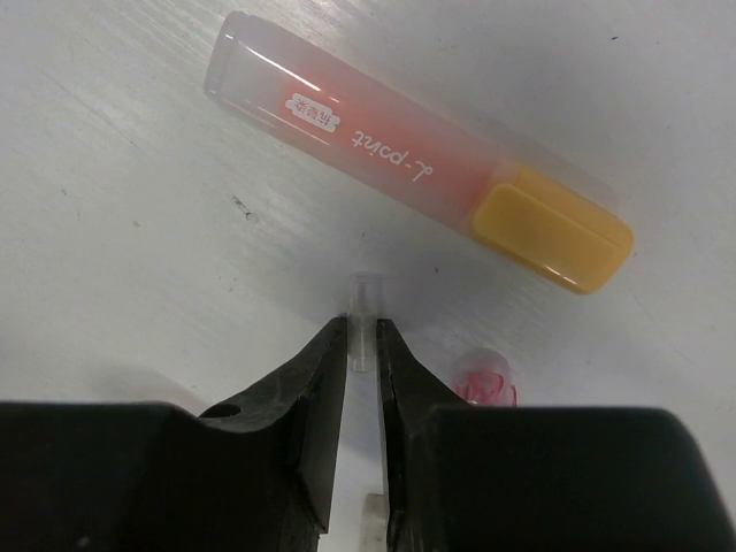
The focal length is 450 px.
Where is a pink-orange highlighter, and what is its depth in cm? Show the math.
Pixel: (317, 104)
Edge pixels: (215, 47), (617, 270)
Apparent size = √((617 − 215)² + (270 − 47)²) = 460 px
Physical size ≈ 11.7 cm
Distance = focal length × physical size / apparent size = 450 × 11.7 / 460 = 11.4 cm
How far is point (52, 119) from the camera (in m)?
0.122
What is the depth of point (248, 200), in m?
0.131
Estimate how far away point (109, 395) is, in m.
0.169
